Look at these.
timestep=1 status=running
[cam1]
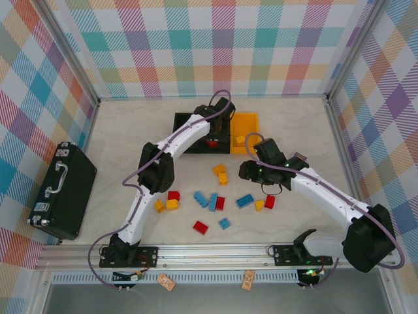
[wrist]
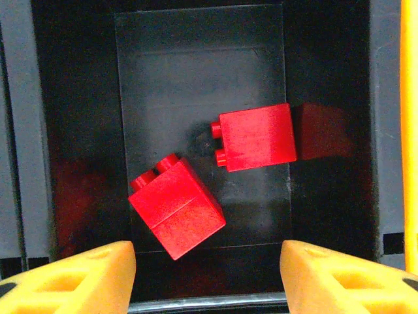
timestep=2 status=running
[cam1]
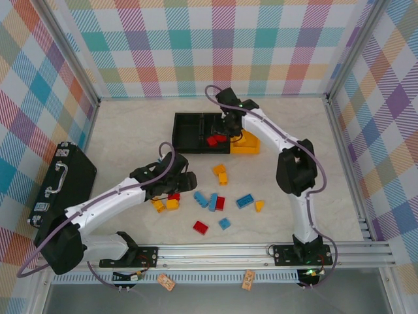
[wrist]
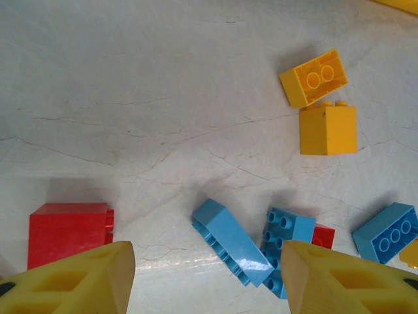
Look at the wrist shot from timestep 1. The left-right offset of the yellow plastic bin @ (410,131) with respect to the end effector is 2.4 in right.
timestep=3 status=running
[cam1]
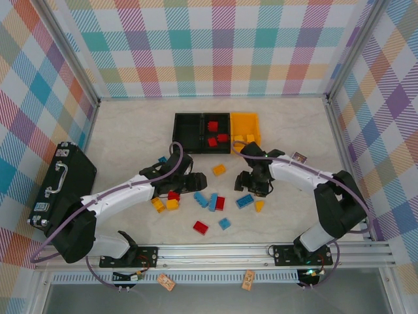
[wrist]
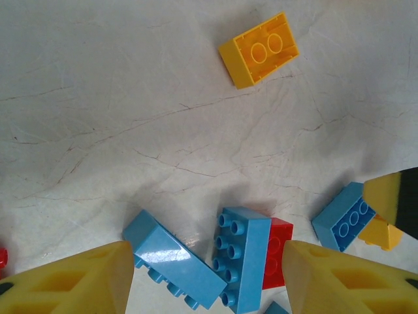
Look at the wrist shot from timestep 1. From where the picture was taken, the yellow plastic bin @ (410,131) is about 3.0 in away.
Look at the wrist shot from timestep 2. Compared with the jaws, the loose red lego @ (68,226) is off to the left.
